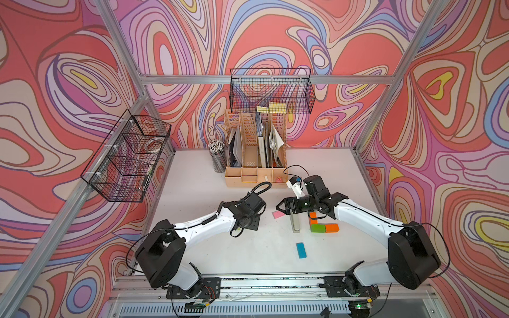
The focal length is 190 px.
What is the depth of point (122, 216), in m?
0.818
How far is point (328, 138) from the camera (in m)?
1.230
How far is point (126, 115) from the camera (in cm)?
83.0
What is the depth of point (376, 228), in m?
0.491
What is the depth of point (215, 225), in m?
0.529
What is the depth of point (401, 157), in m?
0.889
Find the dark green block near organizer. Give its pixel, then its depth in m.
(317, 228), 0.913 m
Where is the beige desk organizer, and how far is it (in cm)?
(258, 141), 88.0 cm
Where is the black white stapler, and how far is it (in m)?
(295, 219), 0.898 m
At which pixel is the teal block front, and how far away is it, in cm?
(301, 252), 83.2 cm
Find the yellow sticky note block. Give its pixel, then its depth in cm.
(273, 108), 84.4 cm
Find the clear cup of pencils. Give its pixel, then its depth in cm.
(218, 150), 97.7 cm
